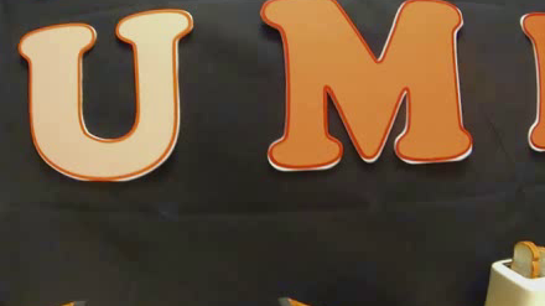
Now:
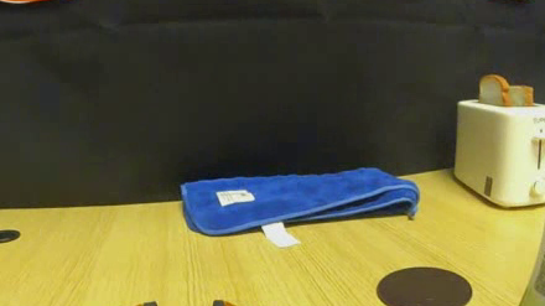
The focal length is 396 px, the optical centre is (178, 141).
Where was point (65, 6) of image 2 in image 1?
[126, 187]
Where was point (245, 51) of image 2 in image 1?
[295, 237]
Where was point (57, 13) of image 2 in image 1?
[119, 191]
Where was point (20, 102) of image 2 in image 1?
[81, 265]
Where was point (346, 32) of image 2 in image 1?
[391, 217]
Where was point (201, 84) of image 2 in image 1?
[251, 265]
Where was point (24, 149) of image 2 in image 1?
[82, 304]
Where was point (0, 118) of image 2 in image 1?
[62, 276]
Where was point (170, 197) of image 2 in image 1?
out of view
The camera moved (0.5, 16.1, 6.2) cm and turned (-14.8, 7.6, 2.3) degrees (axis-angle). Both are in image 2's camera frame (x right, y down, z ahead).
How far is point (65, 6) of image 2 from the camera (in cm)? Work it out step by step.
Same point in image 1: (126, 187)
Lens distortion: too large to triangulate
Depth by eye ≈ 57.5 cm
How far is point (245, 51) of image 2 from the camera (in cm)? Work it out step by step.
Same point in image 1: (295, 237)
Lens distortion: too large to triangulate
Depth by eye ≈ 57.4 cm
